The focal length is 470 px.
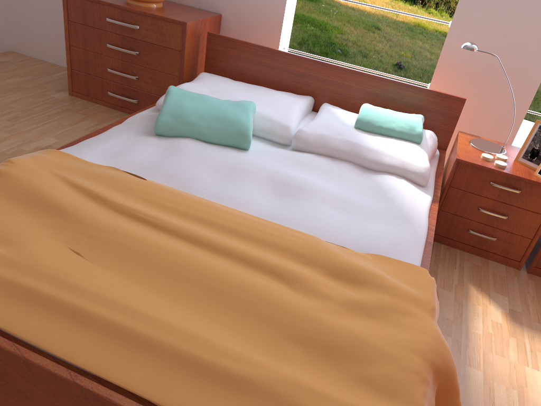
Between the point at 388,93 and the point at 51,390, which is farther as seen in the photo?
the point at 388,93

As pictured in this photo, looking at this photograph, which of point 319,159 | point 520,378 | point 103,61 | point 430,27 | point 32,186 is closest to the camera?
point 32,186

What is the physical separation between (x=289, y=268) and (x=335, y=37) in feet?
12.5

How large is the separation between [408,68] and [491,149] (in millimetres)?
2675

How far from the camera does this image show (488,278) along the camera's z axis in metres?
2.01

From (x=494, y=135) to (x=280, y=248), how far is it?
5.72 ft

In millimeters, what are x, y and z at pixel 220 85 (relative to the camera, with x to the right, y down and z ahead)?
(-258, -597, 2392)

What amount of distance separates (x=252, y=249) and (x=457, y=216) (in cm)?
117

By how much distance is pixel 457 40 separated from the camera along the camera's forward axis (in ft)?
7.93

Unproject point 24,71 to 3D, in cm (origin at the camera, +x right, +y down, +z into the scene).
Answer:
(-169, -90, 322)

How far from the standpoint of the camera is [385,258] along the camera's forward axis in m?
1.43

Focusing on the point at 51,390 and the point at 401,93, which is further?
the point at 401,93

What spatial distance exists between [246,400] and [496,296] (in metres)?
1.36

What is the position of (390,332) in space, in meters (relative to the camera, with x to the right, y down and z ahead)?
(0.30, 0.32, 1.16)

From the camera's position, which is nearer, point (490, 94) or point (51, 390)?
point (51, 390)

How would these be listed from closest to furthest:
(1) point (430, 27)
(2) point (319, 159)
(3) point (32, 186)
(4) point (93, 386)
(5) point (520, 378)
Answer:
(4) point (93, 386) → (3) point (32, 186) → (5) point (520, 378) → (2) point (319, 159) → (1) point (430, 27)

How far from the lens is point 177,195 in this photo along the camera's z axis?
1.54 meters

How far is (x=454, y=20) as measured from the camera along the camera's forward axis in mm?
2384

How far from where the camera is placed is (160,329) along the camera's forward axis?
3.49 feet

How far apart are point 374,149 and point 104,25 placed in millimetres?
1721

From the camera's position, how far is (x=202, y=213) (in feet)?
4.82

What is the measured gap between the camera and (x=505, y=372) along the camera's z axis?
1.57 meters

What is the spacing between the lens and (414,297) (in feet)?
4.22
